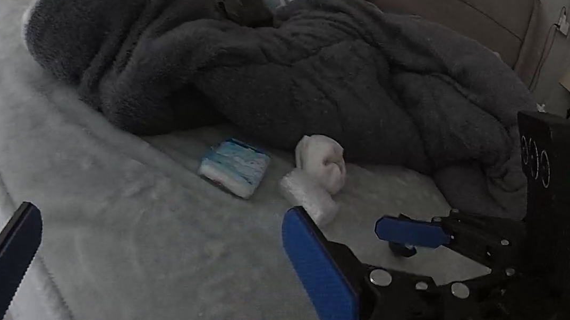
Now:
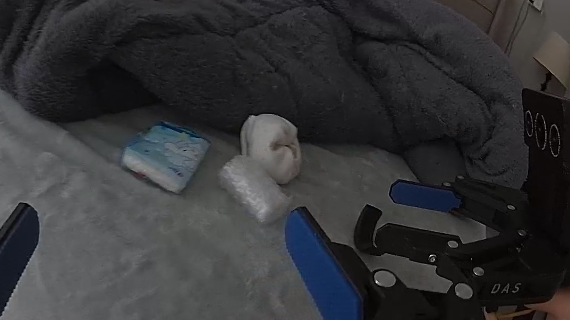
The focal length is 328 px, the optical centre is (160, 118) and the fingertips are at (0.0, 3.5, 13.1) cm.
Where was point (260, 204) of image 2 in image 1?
[315, 210]
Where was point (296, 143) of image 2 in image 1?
[342, 161]
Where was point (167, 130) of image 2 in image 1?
[235, 146]
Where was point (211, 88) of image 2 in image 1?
[274, 111]
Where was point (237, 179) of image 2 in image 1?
[295, 188]
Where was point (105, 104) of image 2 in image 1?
[180, 121]
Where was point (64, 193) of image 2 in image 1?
[152, 194]
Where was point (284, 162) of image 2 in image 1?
[333, 176]
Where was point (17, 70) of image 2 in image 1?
[104, 86]
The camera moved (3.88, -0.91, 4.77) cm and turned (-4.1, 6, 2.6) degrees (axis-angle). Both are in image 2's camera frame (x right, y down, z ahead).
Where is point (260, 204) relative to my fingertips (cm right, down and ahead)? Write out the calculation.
Match in image 1: (315, 210)
Lens distortion: too large to triangulate
Depth by eye ≈ 24.0 cm
Right of the camera ≈ 7.8 cm
Down from the camera ≈ 6.7 cm
Offset = (right, down, depth) − fingertips = (7.8, 6.7, 24.0) − (0.0, 3.5, 13.1) = (7.8, 3.2, 10.9) cm
Would closing now pinch that exact spot? no
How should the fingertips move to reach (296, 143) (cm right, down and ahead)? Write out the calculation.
Match in image 1: (342, 161)
Lens distortion: too large to triangulate
Depth by eye ≈ 30.3 cm
Right of the camera ≈ 13.4 cm
Down from the camera ≈ 2.5 cm
Offset = (right, down, depth) − fingertips = (13.4, 2.5, 30.3) − (0.0, 3.5, 13.1) = (13.4, -1.0, 17.2) cm
Would closing now pinch that exact spot? no
